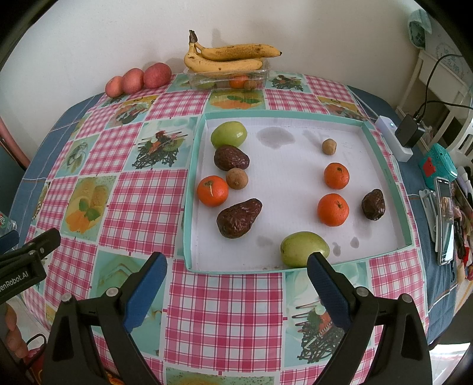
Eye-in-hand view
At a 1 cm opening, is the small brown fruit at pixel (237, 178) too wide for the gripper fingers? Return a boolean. true
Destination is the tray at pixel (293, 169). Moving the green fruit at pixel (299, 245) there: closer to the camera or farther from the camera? farther
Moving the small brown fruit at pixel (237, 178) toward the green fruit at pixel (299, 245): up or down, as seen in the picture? down
